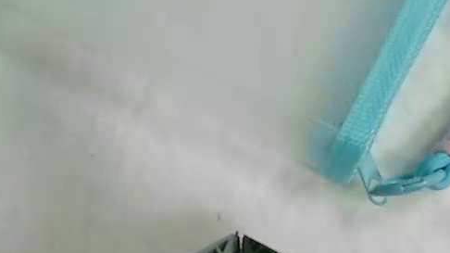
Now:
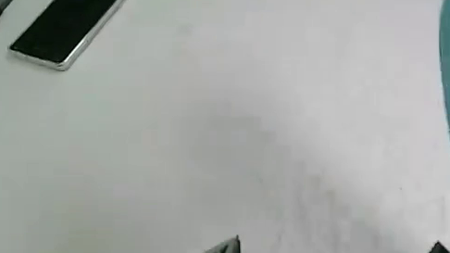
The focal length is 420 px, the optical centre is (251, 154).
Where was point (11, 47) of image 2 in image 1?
out of view
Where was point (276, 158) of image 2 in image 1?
out of view
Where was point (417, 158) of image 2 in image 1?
out of view
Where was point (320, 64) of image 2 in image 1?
out of view
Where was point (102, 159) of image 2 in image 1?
out of view
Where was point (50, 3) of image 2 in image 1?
out of view
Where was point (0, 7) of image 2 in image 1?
out of view
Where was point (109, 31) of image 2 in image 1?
out of view
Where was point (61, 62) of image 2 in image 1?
out of view
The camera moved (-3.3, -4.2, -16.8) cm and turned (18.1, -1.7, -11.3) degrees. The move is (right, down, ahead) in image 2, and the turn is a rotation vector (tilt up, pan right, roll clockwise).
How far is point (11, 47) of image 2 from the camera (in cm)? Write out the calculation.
Same point in image 1: out of view, so can't triangulate
Depth ≈ 38.7 cm
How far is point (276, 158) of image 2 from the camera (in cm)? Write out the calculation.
Same point in image 1: out of view, so can't triangulate
Depth ≈ 33.0 cm
